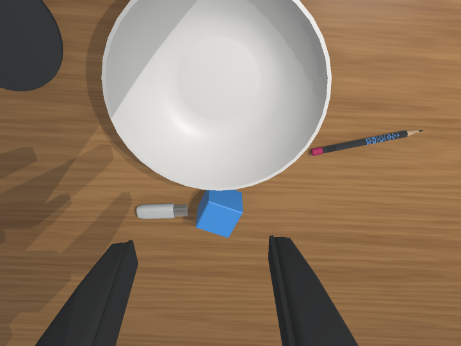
Which way is the coaster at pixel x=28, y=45, left or right of the gripper jaws? -> left
Of the cube and the plug, which do my fingertips lie closer to? -> cube
Horizontal alignment with the pencil requires moving which way, left or right? -> right
The pencil — how far ahead of the fingertips along the approach axis, in metres? -> 0.204
how much up/down does the arm need to go, in the gripper frame, to face the coaster straight on
Use metres. Count down as positive. -> -0.032
What's the spacing between the jaw tips and the spot at pixel x=96, y=142, in metres? -> 0.254
